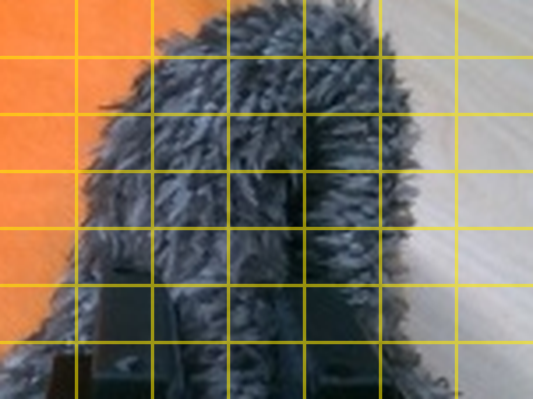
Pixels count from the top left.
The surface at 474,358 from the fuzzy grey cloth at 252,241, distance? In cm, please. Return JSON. {"value_cm": 11.7}
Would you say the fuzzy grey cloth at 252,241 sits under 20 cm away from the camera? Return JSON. {"value": true}
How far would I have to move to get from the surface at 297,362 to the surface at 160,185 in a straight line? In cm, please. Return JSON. {"value_cm": 3.1}
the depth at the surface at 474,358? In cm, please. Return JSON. {"value_cm": 19.4}
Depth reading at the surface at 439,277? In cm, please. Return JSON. {"value_cm": 20.8}
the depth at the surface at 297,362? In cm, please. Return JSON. {"value_cm": 7.9}
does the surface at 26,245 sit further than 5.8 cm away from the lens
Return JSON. {"value": true}
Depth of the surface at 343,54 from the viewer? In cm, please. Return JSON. {"value_cm": 12.2}
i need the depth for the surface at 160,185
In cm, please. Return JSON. {"value_cm": 9.7}
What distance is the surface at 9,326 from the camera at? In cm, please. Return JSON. {"value_cm": 11.0}
